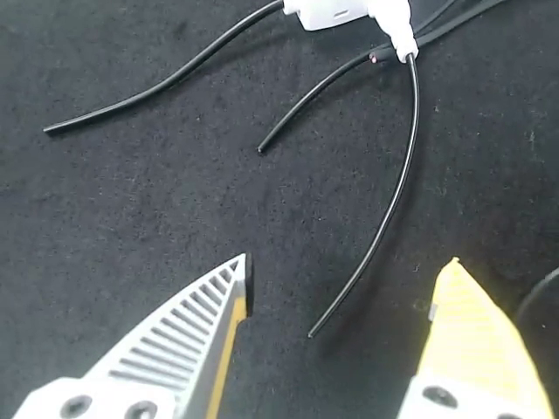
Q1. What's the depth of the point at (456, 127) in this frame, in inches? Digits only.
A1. 7.3

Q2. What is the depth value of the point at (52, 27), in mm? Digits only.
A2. 206

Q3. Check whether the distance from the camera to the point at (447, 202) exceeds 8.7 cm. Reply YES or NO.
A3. YES

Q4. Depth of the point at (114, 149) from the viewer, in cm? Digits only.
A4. 18.8

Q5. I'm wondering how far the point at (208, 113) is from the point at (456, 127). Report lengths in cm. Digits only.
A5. 11.7

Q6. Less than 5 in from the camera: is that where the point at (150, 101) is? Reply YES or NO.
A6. NO

